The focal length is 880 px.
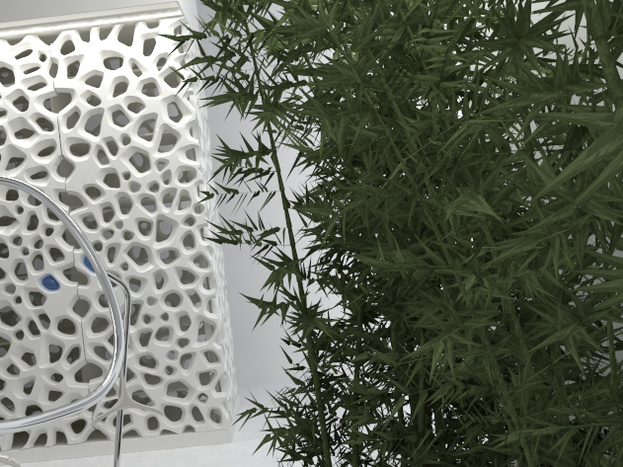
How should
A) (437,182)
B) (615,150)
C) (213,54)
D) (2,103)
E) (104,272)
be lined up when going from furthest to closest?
1. (213,54)
2. (2,103)
3. (104,272)
4. (437,182)
5. (615,150)

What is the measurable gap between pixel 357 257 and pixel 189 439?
16.0 feet

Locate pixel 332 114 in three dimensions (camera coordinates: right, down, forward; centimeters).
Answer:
(3, -20, 149)

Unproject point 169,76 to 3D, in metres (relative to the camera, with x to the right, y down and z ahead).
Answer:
(-1.12, -1.23, 6.85)

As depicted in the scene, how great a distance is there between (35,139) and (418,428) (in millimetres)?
4202

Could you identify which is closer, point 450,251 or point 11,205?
point 450,251

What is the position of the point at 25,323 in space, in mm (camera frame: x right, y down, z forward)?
(-2100, 659, 6286)

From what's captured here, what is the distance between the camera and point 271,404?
758cm

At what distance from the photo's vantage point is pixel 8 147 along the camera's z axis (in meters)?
6.27

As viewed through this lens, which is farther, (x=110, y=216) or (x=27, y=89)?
(x=110, y=216)

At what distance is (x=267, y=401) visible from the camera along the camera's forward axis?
773cm

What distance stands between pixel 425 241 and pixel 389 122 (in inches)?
14.9

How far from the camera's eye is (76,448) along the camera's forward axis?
6.29 m

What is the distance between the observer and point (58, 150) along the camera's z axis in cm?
627

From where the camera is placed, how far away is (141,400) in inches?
294

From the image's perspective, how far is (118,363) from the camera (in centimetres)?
456

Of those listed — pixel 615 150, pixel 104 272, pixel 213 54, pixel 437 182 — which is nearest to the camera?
pixel 615 150

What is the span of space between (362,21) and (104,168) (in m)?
4.91

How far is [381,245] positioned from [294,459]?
58.7 inches

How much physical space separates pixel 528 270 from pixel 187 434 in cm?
512

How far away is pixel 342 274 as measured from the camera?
132 inches

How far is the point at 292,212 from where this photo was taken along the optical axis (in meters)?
8.60

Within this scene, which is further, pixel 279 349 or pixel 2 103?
pixel 279 349
